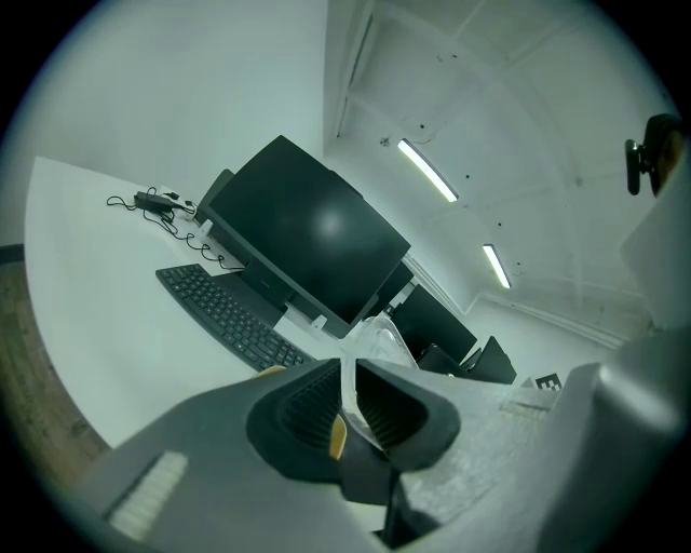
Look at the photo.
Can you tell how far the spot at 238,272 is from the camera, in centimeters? The depth is 46.9 centimeters.
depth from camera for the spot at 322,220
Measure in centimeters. It's 41.5 centimeters away.
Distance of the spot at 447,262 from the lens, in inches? Maybe 122.4 inches.
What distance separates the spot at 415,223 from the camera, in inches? I'd say 117.5 inches.
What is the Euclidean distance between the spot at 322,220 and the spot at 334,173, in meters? About 0.147 meters, straight-line.
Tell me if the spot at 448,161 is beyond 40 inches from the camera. Yes
